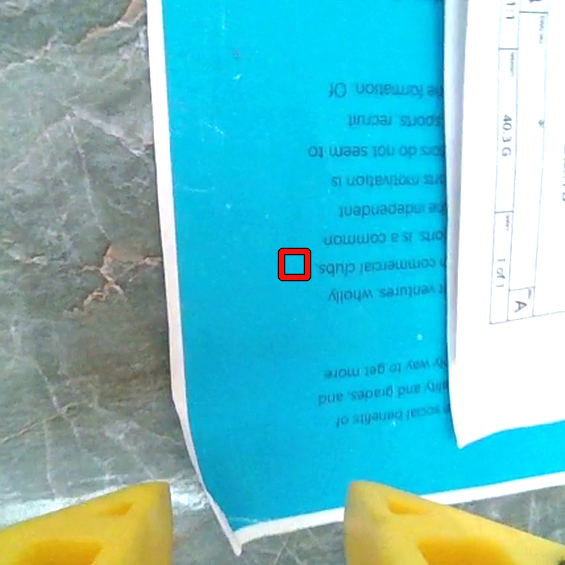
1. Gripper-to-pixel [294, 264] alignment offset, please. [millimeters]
7 mm to the right and 32 mm up
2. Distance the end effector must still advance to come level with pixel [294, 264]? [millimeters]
39 mm
